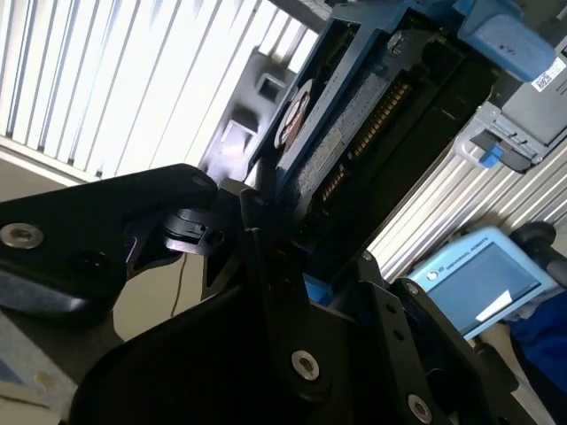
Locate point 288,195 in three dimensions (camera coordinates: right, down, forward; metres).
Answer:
(0.002, -0.006, 0.131)

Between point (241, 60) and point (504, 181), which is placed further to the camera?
point (504, 181)

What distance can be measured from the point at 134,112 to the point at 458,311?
0.624m

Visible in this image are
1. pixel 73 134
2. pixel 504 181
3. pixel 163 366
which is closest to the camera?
pixel 163 366

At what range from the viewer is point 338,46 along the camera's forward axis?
0.510ft

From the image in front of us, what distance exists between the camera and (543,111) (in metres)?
0.308

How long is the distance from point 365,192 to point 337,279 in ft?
0.106

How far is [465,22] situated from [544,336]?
1.090m

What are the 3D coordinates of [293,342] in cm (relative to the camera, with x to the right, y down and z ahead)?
(0.2, 2.6, 7.0)

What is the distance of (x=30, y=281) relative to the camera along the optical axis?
60 mm

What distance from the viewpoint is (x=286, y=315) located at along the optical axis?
7.6 cm

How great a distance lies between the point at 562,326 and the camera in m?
0.864

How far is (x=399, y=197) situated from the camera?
0.343 feet

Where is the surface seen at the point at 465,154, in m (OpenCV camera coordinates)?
(0.188, -0.057, 0.356)

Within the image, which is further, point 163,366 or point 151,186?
point 151,186

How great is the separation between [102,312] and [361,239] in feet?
0.250

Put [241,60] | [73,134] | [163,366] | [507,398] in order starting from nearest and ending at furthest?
[163,366] < [507,398] < [241,60] < [73,134]

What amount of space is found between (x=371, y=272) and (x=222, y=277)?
0.051 metres

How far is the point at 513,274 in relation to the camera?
0.597 m

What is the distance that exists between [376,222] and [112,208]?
0.074 m

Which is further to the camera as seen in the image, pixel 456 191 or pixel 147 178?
pixel 456 191

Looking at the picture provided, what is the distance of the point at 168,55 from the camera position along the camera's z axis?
0.427 metres

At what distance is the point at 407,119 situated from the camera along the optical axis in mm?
96
